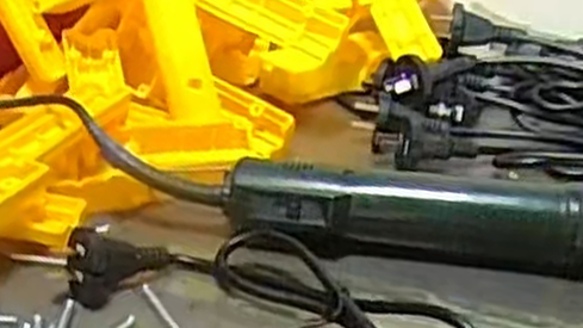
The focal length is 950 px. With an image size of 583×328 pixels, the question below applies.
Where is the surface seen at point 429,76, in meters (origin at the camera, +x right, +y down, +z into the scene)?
(0.088, -0.055, 0.603)

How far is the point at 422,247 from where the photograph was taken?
0.480m

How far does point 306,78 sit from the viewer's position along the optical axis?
0.646 metres

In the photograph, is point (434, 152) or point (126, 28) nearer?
point (434, 152)

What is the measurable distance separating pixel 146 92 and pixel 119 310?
0.693 feet

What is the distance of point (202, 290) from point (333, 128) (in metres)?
0.201

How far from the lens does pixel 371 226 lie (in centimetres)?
47.8

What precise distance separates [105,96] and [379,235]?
184 mm

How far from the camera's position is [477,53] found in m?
0.661

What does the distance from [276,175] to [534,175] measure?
0.536ft

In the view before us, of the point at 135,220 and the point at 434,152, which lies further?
the point at 434,152

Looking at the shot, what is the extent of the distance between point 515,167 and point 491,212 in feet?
0.302

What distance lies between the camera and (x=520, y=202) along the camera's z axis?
1.543 ft

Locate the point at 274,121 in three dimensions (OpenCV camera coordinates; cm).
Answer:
(-1.0, -2.6, 57.7)

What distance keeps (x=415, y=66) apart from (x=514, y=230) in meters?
0.171

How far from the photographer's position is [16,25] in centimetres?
58.5

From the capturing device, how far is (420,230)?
477 millimetres

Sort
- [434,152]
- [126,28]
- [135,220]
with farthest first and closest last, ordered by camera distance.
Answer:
1. [126,28]
2. [434,152]
3. [135,220]

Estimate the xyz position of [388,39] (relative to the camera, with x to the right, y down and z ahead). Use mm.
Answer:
(66, -84, 646)

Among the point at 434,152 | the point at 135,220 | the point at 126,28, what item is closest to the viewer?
the point at 135,220

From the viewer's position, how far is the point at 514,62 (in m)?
0.633

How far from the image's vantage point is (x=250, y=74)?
26.57 inches

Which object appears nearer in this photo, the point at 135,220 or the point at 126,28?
the point at 135,220
